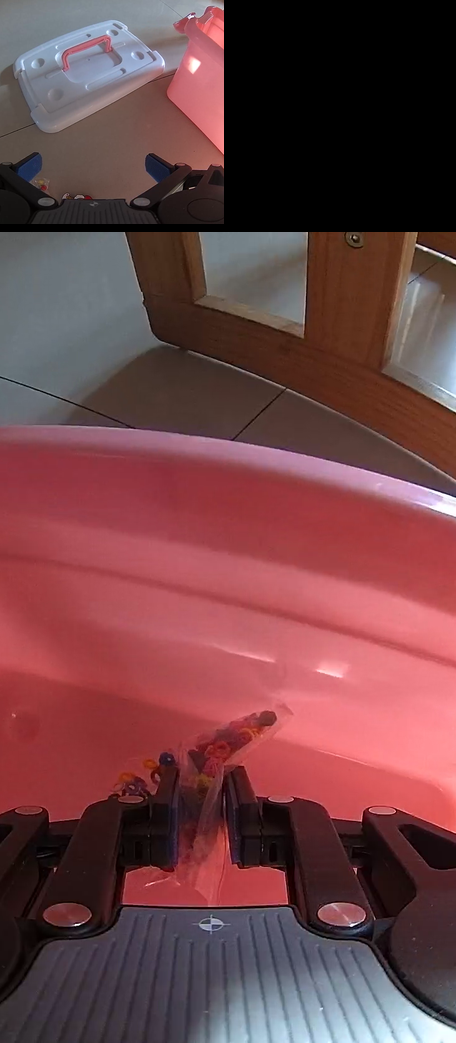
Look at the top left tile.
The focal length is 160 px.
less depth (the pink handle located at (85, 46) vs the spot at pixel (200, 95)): spot at pixel (200, 95)
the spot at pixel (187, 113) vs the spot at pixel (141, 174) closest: spot at pixel (141, 174)
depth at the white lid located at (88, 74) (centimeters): 28
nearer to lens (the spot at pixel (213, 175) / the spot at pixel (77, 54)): spot at pixel (213, 175)
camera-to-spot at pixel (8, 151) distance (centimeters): 22
